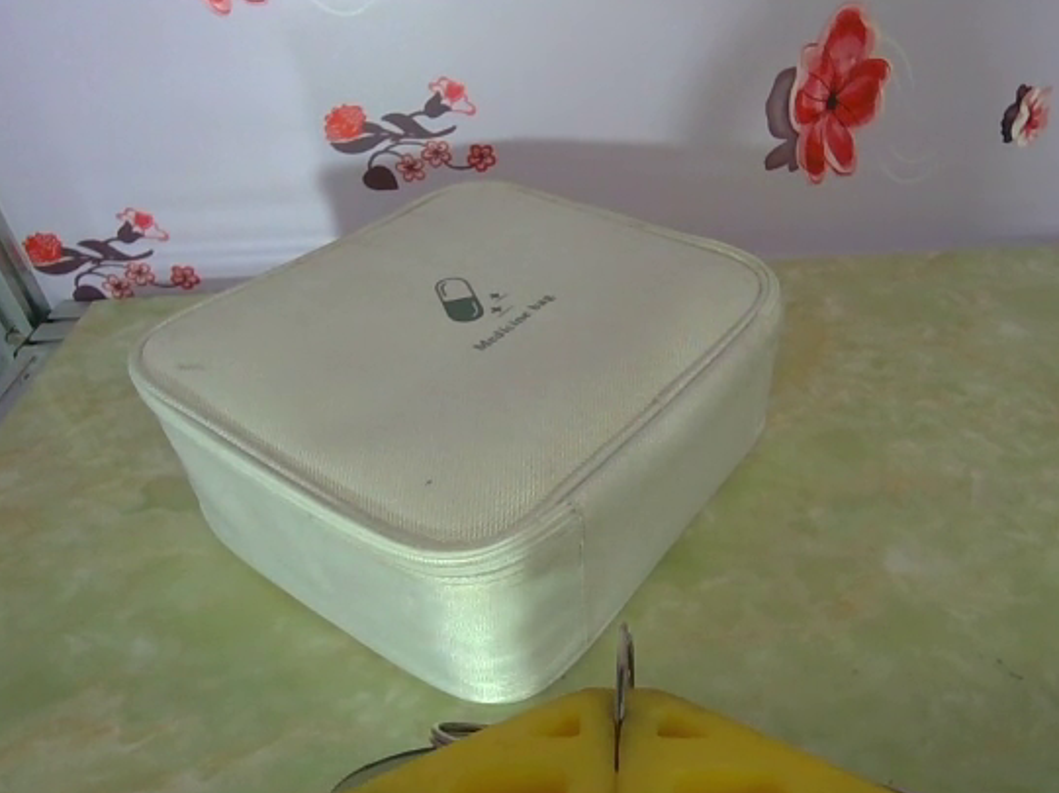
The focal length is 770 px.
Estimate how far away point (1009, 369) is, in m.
0.490
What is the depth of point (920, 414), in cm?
45.4
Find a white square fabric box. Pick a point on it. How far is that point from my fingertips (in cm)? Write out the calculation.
Where the fingertips would meet: pixel (617, 682), depth ~ 9.5 cm
White square fabric box: pixel (459, 421), depth ~ 30.0 cm
Forward = object depth - fingertip depth = 30.0 - 9.5 = 20.5 cm
Right of the fingertips ~ -5.9 cm
Down from the fingertips ~ -3.7 cm
Total distance = sqrt(forward**2 + right**2 + down**2) = sqrt(20.5**2 + (-5.9)**2 + (-3.7)**2) = 21.7 cm
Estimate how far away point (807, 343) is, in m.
0.510
